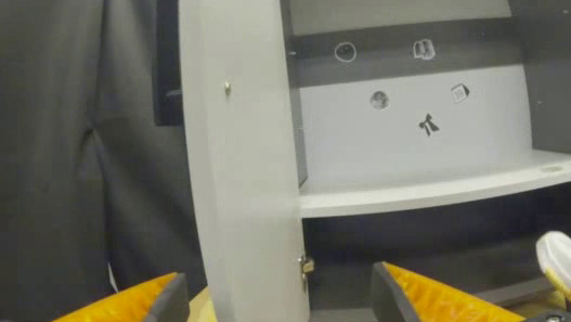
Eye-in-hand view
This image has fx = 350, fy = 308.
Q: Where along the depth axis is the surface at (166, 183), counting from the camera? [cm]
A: 98.8 cm
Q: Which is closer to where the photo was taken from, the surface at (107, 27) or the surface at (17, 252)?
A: the surface at (17, 252)
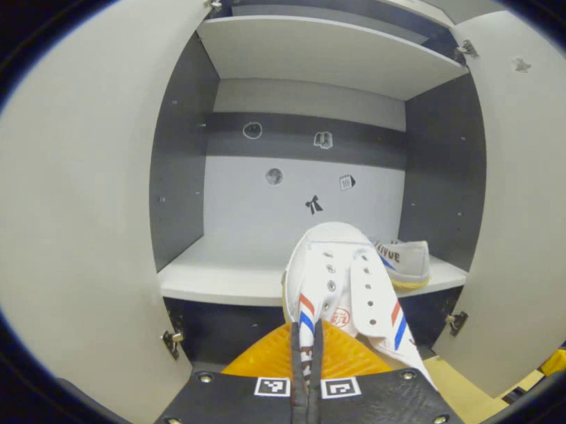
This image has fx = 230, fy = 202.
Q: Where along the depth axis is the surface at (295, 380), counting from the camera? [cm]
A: 6.8 cm
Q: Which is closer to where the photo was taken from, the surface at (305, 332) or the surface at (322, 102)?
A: the surface at (305, 332)
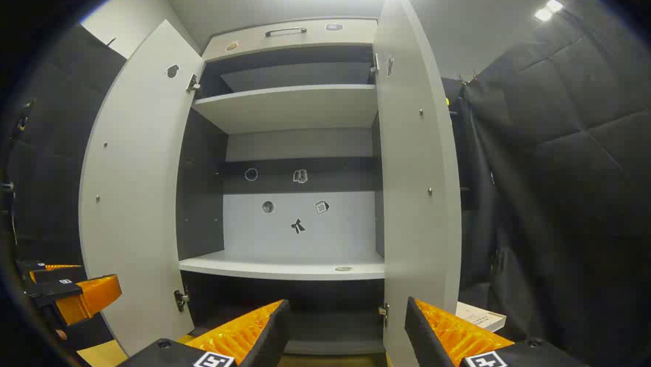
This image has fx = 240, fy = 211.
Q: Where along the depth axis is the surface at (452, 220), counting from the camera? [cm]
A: 16.7 cm
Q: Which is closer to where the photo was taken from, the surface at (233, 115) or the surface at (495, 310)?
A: the surface at (233, 115)
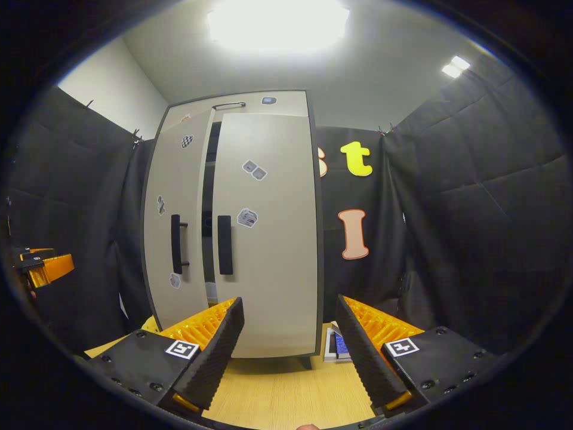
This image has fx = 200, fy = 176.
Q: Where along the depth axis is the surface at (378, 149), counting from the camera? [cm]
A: 118.8 cm
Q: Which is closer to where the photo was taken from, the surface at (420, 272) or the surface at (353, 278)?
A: the surface at (420, 272)
